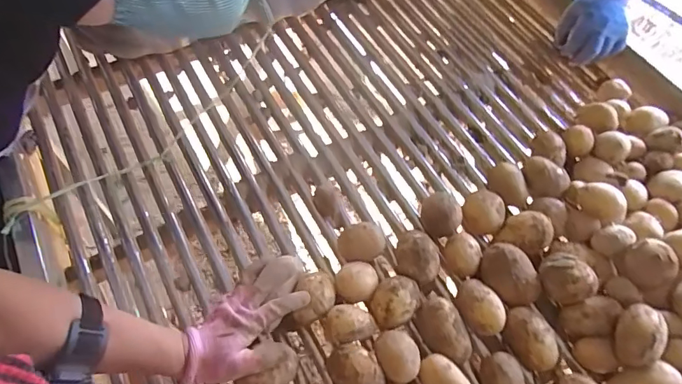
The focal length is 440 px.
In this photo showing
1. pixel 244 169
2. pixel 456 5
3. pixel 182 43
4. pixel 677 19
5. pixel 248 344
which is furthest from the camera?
pixel 677 19

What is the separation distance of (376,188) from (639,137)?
0.430 m

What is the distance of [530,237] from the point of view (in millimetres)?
601

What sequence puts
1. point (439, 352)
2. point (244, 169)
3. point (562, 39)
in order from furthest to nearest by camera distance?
point (562, 39) > point (244, 169) > point (439, 352)

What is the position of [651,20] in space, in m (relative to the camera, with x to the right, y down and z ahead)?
(0.955, -0.531, 1.421)

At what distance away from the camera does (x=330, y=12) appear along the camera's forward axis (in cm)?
88.2

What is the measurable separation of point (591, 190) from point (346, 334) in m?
0.379

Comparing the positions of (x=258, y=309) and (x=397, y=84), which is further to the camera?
(x=397, y=84)

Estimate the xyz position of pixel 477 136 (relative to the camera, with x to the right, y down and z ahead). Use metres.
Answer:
(0.225, -0.092, 0.748)

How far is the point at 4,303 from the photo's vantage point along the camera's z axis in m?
0.344

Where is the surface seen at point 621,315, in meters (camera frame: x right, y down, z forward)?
(0.325, 0.143, 0.543)

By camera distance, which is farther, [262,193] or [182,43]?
[182,43]

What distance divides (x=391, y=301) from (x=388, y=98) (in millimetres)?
369

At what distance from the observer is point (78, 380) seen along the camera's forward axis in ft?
1.283

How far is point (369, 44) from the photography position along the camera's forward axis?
824 millimetres

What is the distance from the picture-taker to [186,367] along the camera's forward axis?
17.82 inches

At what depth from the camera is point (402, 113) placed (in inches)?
29.52

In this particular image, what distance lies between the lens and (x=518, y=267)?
56.1 cm

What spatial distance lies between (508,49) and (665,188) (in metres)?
0.358

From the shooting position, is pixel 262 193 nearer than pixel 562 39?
Yes

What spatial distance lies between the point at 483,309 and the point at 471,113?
0.358 m

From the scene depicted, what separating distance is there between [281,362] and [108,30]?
0.537 metres

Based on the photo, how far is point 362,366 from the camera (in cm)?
48.6
